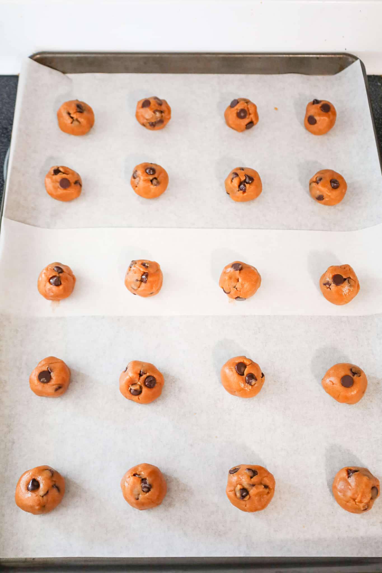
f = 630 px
For the log: distance between the cookie dough ball at 39,490 and pixel 315,454?

About 206 millimeters

For the log: distance between pixel 220,444 and pixel 359,139?

About 298 millimeters

depth from camera for the cookie dough ball at 39,490

About 450 millimeters

Checking: how far is pixel 315,454 from my camera right now?

About 478 millimeters

